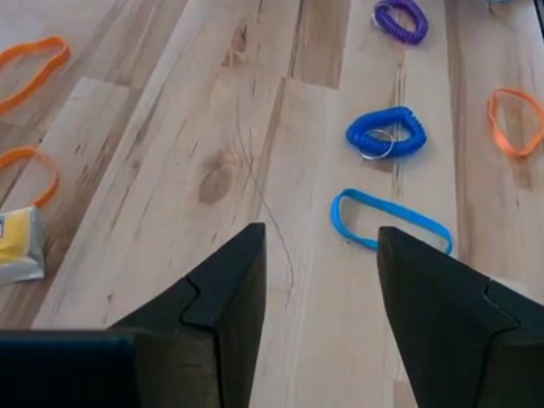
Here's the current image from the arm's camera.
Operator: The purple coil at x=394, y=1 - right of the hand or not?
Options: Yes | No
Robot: Yes
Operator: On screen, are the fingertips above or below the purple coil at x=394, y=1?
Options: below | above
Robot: below
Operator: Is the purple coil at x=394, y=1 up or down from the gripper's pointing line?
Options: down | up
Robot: up
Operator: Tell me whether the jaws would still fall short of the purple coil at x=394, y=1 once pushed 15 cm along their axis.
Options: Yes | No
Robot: Yes
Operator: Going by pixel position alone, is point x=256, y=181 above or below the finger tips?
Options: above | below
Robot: above
